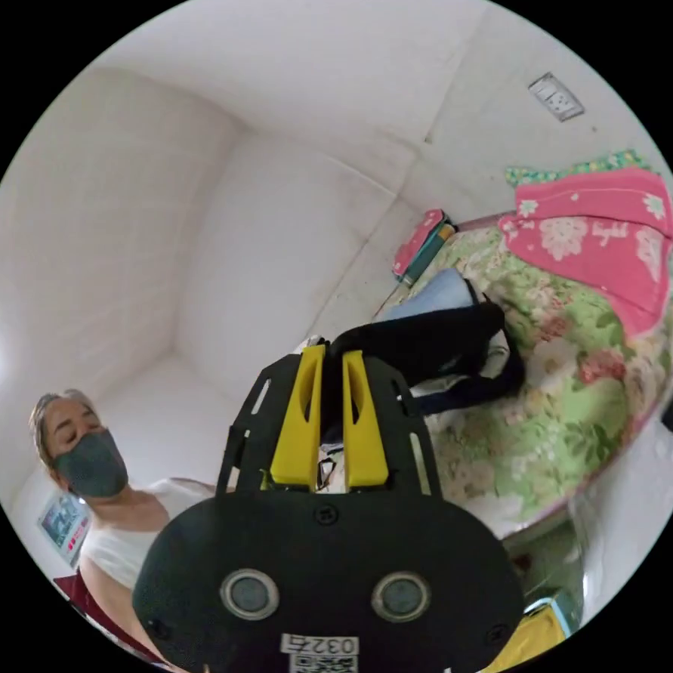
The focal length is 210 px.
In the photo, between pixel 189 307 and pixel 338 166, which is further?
pixel 189 307

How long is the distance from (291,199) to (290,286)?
58.5 centimetres

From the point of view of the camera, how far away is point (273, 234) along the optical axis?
131.7 cm

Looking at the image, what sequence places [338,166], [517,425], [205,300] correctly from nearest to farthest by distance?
[517,425] → [338,166] → [205,300]

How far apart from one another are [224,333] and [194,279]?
54.5 cm

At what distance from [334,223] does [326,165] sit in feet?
1.35

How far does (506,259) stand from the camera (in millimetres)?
404

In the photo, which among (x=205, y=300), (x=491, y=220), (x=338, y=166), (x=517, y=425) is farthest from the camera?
(x=205, y=300)

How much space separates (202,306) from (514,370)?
2017 mm

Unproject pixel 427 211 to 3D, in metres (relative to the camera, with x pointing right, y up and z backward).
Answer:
(0.493, 0.681, -0.987)

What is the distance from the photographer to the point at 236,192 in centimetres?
124.1

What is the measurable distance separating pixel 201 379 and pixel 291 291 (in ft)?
4.68

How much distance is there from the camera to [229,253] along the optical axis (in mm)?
1415

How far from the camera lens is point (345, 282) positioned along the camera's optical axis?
1333 mm

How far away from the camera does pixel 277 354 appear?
1633mm

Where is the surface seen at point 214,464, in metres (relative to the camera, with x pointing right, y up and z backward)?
(-1.023, -1.049, -1.402)

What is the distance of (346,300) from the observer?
4.503 ft

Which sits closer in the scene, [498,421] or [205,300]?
[498,421]

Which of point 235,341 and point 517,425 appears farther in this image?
point 235,341

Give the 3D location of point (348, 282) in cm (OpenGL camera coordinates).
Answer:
(7.7, 34.5, -132.9)

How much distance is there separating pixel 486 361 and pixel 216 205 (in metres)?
1.83

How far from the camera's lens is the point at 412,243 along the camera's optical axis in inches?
39.11

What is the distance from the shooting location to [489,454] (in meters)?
0.21
